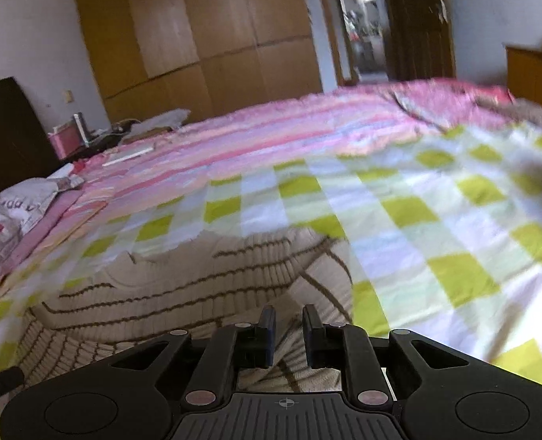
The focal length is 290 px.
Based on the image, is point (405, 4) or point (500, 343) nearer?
point (500, 343)

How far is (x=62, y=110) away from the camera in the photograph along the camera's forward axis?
1.424 metres

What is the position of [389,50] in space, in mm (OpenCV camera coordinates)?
(1477, -2224, 3117)

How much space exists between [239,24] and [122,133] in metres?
1.156

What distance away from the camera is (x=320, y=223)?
0.328m

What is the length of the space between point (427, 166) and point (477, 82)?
2.078m

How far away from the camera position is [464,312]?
18.4 centimetres

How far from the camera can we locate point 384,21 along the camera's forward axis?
3.264 meters

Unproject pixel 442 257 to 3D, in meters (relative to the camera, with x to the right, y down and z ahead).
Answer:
(0.159, 0.033, 0.238)

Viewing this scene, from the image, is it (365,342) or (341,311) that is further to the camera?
(341,311)

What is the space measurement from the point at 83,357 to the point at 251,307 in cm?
17.2

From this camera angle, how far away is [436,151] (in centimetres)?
42.8

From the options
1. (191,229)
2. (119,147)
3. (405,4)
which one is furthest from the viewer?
(405,4)

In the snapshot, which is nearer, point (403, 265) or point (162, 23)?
point (403, 265)

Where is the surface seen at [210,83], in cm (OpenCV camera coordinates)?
(-45.5, -101.8, 198.6)

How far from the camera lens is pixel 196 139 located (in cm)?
88.8

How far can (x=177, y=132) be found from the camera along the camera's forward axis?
1.101 m

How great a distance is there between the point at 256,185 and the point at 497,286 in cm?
35.5

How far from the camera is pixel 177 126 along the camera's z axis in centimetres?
131.4

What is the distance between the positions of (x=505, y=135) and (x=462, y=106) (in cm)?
28.4

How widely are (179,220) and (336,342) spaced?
36.7cm

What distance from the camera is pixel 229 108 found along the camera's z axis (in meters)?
2.098

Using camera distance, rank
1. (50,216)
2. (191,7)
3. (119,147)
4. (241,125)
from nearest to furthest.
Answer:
(50,216) < (241,125) < (119,147) < (191,7)
